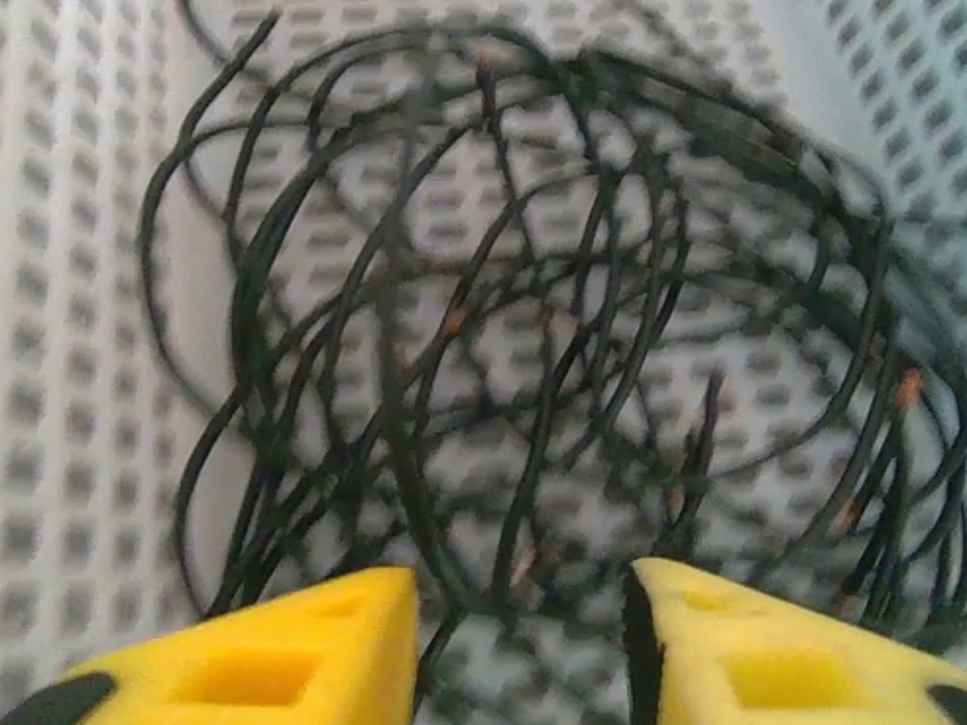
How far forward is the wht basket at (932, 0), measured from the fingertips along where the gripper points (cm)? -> 16.0 cm
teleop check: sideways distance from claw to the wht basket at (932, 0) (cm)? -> right 11.5 cm
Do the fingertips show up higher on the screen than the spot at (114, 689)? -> yes
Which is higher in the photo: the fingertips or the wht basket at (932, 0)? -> the wht basket at (932, 0)
